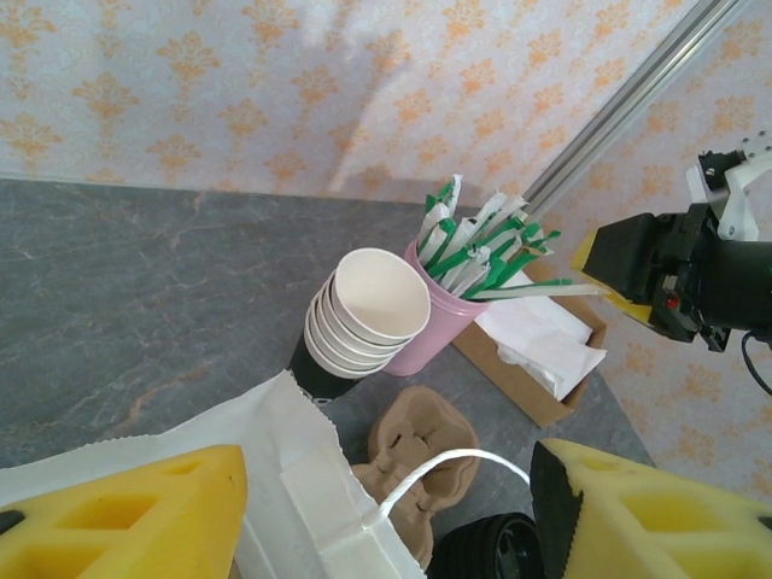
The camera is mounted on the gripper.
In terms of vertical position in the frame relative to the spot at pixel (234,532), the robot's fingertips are further up.
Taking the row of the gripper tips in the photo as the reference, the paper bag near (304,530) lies below it.
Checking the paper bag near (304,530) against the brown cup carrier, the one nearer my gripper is the paper bag.
